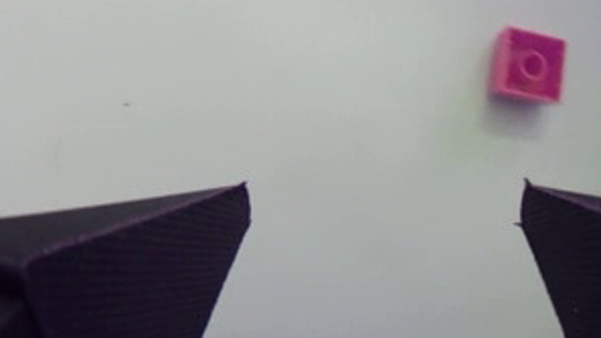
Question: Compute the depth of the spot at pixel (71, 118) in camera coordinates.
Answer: 24.2 cm.

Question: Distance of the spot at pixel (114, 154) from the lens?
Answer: 23.9 cm.

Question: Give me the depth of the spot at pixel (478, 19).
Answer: 21.1 cm.

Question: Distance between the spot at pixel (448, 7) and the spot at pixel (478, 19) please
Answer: 1.7 cm.

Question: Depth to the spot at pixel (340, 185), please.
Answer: 22.5 cm.

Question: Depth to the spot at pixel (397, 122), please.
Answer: 22.0 cm.

